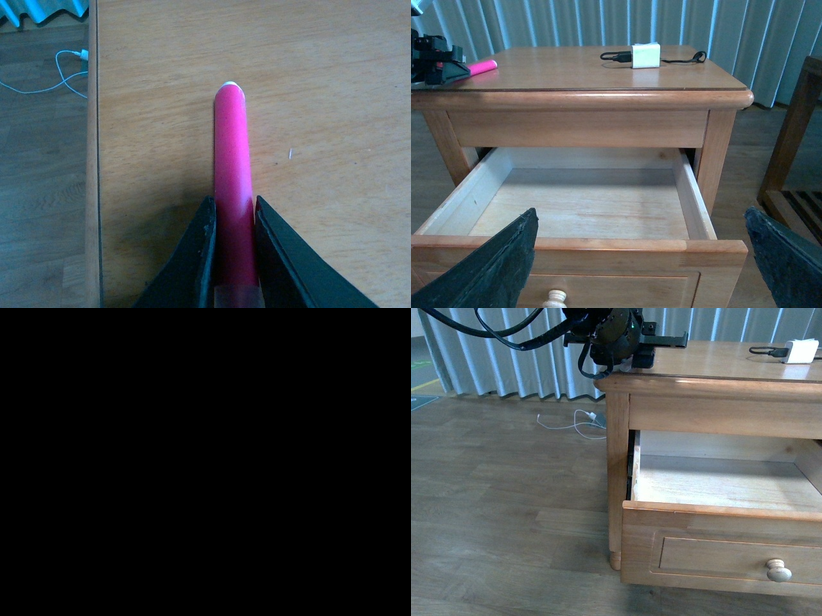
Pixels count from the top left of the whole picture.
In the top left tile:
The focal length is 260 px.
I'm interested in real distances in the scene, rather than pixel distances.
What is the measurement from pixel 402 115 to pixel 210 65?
11.7cm

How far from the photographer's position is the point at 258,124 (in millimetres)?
139

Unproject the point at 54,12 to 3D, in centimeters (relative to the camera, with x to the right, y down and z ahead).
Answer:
(-64.7, -62.5, 108.7)

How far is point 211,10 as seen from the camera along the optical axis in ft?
0.687

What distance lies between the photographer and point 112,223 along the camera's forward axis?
0.357 feet

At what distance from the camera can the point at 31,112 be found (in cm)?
83.7

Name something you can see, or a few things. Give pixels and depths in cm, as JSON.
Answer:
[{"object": "desk", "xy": [321, 95], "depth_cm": 15.2}]

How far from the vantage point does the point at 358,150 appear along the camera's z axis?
5.11 inches

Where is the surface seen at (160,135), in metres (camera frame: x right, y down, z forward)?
(-0.024, -0.012, 0.135)

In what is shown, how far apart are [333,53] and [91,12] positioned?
0.197 m

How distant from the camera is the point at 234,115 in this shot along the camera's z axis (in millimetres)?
125

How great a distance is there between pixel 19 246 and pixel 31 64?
2.306 feet

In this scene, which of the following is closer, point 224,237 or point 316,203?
point 224,237

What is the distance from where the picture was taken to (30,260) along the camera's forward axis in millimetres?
589

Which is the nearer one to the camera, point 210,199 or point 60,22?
point 210,199

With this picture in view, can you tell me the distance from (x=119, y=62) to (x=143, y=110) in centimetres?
5.0

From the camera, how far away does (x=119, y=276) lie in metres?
0.097

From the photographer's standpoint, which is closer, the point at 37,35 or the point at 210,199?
the point at 210,199
